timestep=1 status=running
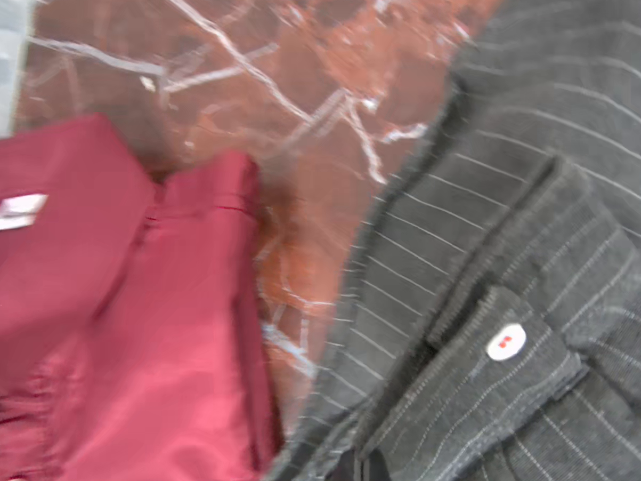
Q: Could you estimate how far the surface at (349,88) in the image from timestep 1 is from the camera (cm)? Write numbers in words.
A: twenty centimetres
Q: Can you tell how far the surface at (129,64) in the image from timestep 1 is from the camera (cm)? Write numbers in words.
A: twenty-four centimetres
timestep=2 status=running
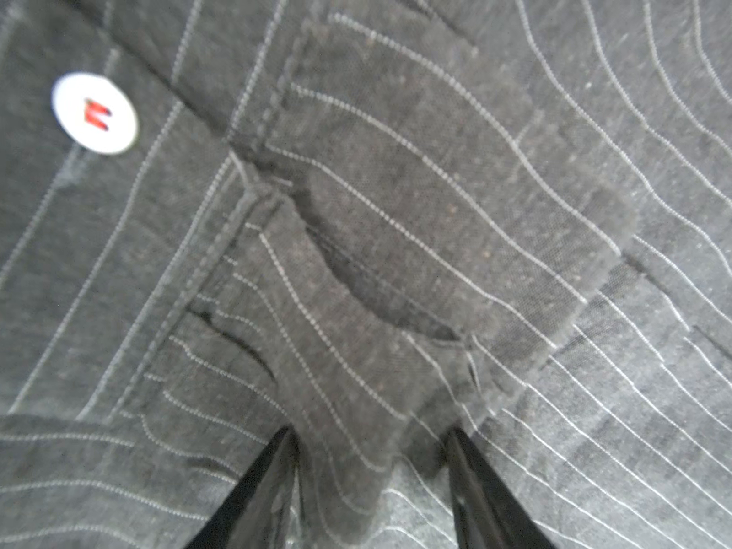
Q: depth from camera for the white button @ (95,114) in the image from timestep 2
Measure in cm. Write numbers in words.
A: seven centimetres
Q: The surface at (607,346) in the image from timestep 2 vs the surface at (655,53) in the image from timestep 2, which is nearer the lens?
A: the surface at (655,53) in the image from timestep 2
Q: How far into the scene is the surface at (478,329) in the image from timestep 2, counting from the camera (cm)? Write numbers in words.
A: ten centimetres
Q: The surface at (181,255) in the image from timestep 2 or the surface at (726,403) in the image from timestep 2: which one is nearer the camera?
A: the surface at (181,255) in the image from timestep 2
